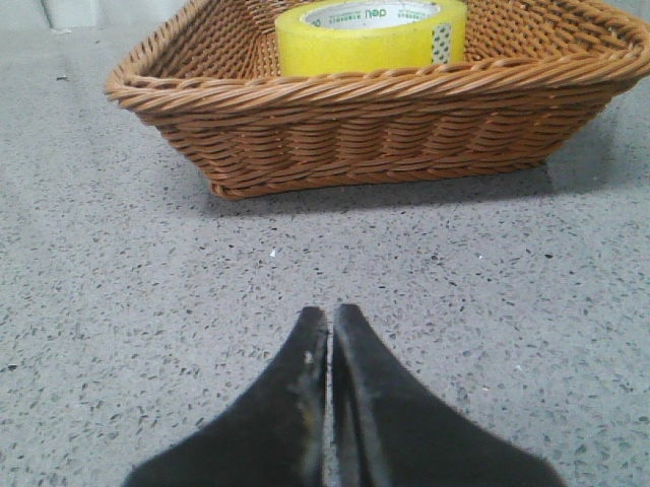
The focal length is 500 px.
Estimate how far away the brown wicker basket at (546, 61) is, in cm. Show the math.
Actual size ≈ 20.7 cm
Edge pixels: (112, 99), (609, 99)
Apparent size = 609 - 112 = 497 px
Distance from the camera = focal length · actual size / apparent size = 500 · 20.7 / 497 = 20.8 cm
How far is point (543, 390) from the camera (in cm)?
15.6
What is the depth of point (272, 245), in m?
0.226
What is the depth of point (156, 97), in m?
0.200
